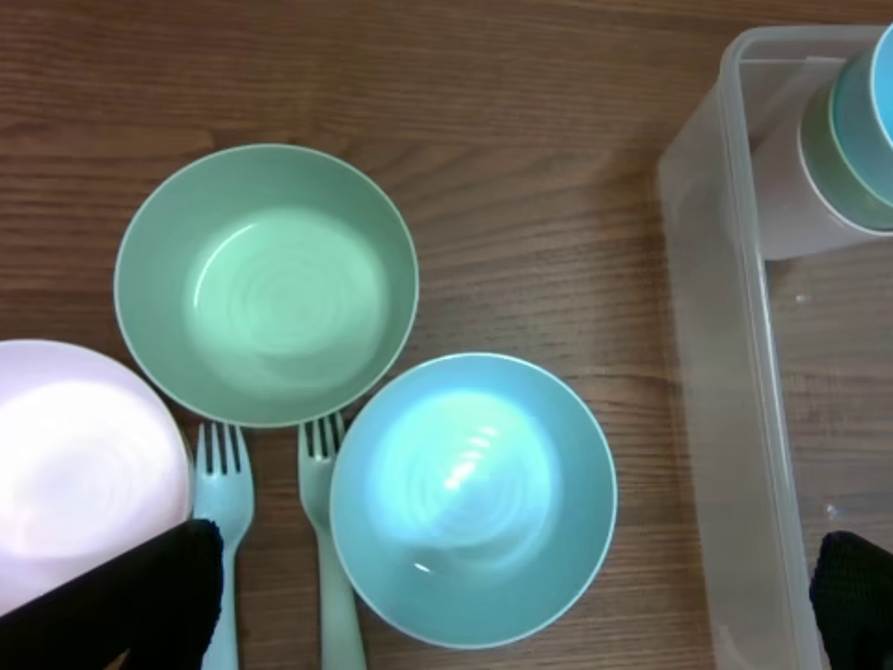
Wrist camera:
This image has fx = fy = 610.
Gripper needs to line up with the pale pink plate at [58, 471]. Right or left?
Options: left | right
left
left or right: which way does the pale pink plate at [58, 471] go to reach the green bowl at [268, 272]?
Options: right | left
right
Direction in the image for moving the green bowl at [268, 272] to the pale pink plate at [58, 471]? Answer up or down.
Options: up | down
down
